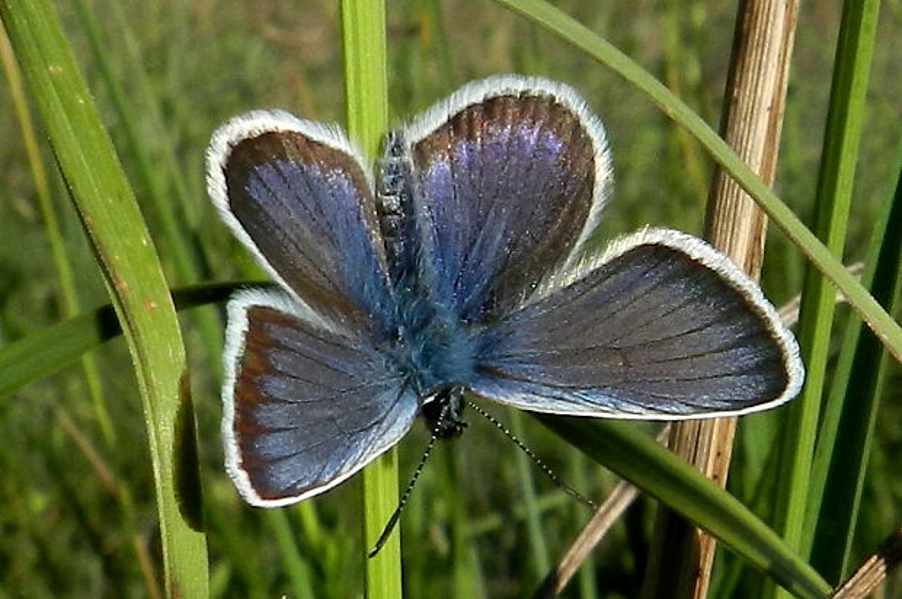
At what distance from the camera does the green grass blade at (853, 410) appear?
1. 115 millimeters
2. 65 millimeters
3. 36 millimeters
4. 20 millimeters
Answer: 1. 115 millimeters
